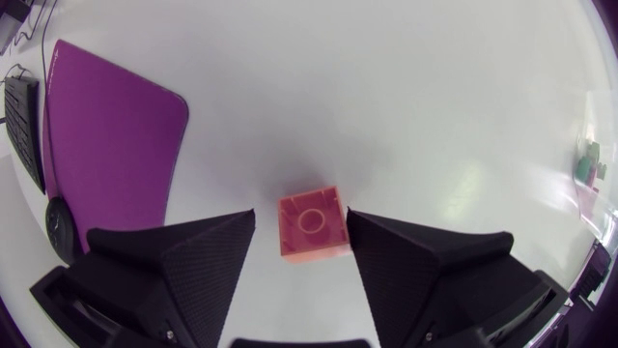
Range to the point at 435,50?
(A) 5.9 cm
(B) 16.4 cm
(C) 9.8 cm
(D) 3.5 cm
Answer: (C) 9.8 cm
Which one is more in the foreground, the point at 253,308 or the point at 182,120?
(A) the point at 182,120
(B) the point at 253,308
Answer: (A) the point at 182,120
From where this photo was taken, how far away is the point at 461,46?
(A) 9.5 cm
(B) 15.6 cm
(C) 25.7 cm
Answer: (A) 9.5 cm
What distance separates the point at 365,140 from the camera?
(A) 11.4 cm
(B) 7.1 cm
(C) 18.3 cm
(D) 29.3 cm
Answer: (A) 11.4 cm
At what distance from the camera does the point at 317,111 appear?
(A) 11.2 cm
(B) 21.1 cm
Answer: (A) 11.2 cm
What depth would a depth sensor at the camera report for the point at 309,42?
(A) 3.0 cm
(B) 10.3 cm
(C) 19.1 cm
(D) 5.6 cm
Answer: (B) 10.3 cm
